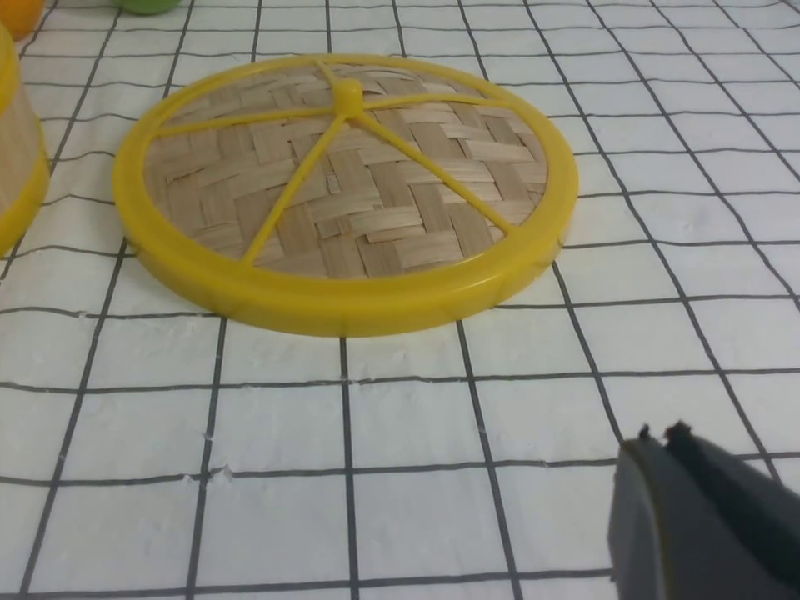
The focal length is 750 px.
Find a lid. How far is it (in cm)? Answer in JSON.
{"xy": [421, 180], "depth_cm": 33.4}
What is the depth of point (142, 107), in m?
0.439
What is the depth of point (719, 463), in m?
0.099
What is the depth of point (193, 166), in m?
0.351
